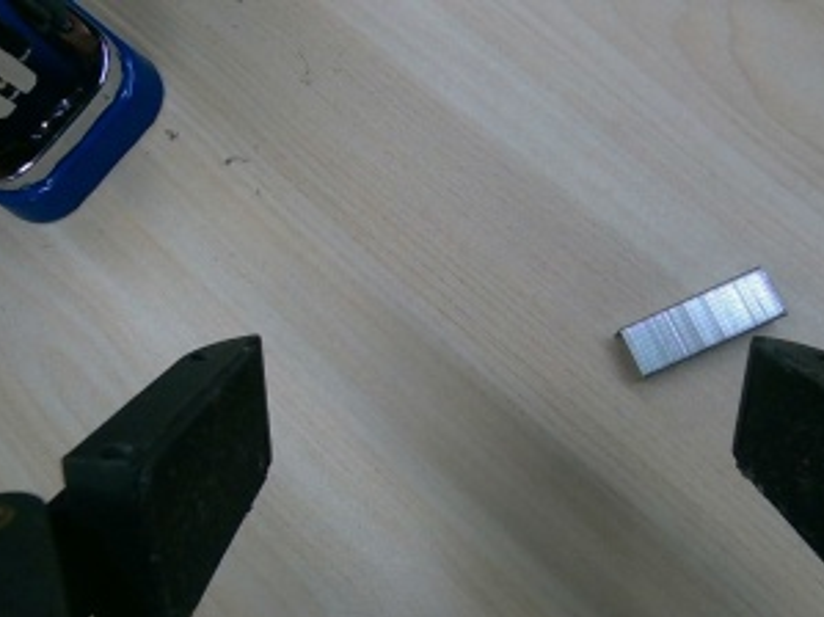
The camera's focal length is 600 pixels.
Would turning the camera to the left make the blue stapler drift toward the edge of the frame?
no
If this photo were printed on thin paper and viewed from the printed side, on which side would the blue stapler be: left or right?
left
